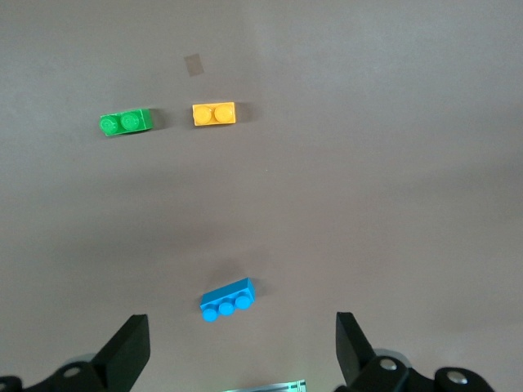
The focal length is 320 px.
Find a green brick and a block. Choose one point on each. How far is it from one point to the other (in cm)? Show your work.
Green brick: at (136, 120), depth ≈ 46.1 cm
Block: at (234, 296), depth ≈ 56.2 cm
Offset in the image plane ≈ 31.7 cm
Depth offset = 56.2 - 46.1 = 10.1 cm
Total distance = sqrt(offset in the image plane^2 + depth offset^2) = sqrt(31.7^2 + 10.1^2) = 33.3 cm
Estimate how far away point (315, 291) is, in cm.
61.2
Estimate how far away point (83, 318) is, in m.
0.607
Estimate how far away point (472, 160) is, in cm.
55.1
